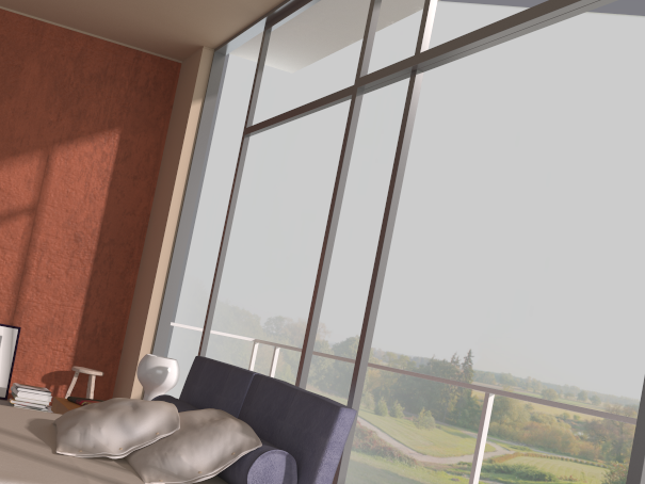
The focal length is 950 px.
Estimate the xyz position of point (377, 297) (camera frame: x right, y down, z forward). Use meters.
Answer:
(0.24, 0.24, 4.06)

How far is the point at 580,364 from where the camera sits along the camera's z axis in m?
22.3

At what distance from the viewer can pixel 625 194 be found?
74.4 ft

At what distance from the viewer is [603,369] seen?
874 inches

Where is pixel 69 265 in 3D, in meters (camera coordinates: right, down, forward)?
(-1.96, 0.18, 7.23)

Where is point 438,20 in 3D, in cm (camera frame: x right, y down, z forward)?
(294, -561, 2451)

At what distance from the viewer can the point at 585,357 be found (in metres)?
22.3

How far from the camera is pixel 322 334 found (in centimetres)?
2396

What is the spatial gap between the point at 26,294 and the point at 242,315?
57.6 ft

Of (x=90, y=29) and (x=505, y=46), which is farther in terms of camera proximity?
(x=505, y=46)

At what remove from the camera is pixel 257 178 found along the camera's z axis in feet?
82.3

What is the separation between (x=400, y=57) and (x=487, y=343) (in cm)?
765

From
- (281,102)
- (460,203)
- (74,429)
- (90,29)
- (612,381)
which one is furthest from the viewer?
(281,102)

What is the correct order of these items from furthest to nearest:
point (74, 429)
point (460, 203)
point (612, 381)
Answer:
1. point (460, 203)
2. point (612, 381)
3. point (74, 429)

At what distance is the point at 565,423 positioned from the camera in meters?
22.2

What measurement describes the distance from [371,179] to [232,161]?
3.83 metres

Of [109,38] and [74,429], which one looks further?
[109,38]

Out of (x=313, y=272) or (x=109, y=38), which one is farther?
(x=313, y=272)

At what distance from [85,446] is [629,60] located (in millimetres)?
22033

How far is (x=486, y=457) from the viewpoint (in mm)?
22503

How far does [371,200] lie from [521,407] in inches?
248

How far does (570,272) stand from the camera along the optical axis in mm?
22714

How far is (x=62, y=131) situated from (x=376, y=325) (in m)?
17.0
